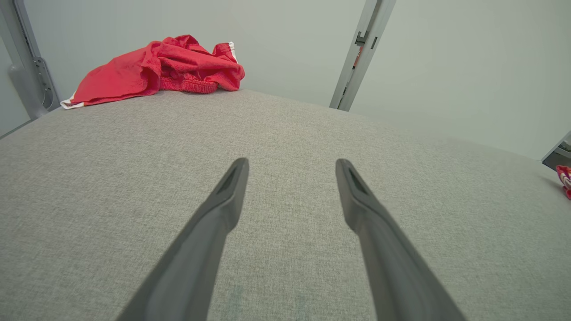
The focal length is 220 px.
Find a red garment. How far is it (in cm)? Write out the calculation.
Location: (171, 65)
Endpoints: (148, 45), (153, 94)
Apparent span = √((153 − 148)² + (94 − 45)²) = 49 px
Physical span ≈ 7.8 cm
Distance = focal length × physical span / apparent span = 220 × 7.8 / 49 = 35.0 cm
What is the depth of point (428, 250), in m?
0.211
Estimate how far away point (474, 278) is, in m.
0.199
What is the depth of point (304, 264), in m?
0.178
